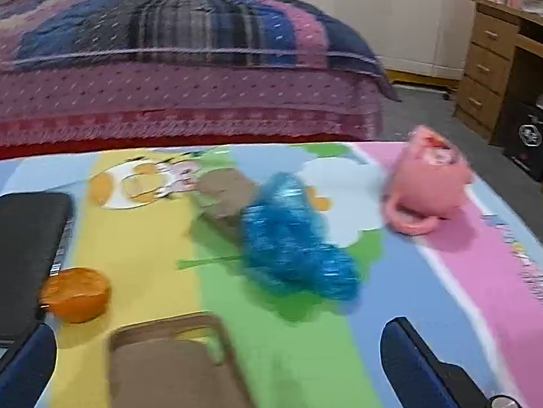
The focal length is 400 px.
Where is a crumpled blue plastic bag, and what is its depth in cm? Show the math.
Position in the image: (296, 246)
Edge pixels: (255, 198), (323, 298)
Span in pixels = √((323 − 255)² + (298 − 198)²) = 121 px
Physical span ≈ 8.5 cm
Distance = focal length × physical span ÷ span in pixels = 400 × 8.5 ÷ 121 = 28.1 cm
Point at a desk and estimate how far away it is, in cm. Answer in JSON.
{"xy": [532, 330], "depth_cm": 22.8}
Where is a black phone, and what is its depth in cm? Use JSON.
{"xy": [9, 269], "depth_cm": 26.0}
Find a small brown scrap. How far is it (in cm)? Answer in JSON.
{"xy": [229, 199], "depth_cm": 29.6}
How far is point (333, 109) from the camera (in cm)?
104.7
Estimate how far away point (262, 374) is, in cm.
21.9
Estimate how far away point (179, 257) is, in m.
0.30
